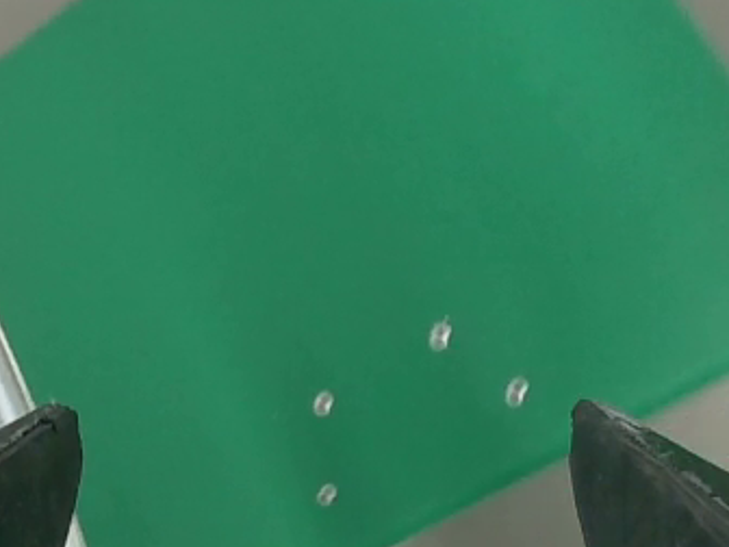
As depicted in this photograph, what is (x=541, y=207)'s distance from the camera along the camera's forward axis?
1.024ft

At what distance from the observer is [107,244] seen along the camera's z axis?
0.373 m

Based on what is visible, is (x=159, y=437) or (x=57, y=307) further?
(x=57, y=307)

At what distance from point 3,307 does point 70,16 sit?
140mm

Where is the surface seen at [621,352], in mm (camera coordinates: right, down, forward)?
(88, 28, 297)

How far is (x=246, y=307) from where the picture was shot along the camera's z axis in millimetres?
346

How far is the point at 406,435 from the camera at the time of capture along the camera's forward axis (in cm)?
31.8

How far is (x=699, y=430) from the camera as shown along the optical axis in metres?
0.356

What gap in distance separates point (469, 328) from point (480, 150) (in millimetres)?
66

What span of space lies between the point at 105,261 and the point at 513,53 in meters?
0.193

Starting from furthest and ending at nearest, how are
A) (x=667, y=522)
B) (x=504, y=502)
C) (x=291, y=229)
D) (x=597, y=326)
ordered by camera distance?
(x=504, y=502) → (x=291, y=229) → (x=597, y=326) → (x=667, y=522)

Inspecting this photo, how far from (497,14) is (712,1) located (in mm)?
108

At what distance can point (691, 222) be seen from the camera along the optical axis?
295 mm

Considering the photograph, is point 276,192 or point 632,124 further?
point 276,192

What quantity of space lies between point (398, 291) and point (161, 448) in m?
0.122

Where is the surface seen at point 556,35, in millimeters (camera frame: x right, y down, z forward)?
(70, -86, 317)

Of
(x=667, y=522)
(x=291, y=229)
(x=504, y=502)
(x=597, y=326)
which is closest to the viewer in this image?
(x=667, y=522)

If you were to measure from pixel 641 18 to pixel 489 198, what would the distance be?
81mm

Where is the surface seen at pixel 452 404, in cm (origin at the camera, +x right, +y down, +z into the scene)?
(3.2, 4.9, 31.4)

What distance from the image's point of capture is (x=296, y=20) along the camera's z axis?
1.163ft

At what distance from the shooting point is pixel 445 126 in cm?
32.7

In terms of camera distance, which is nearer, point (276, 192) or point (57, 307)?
point (276, 192)

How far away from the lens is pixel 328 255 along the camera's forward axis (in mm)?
337
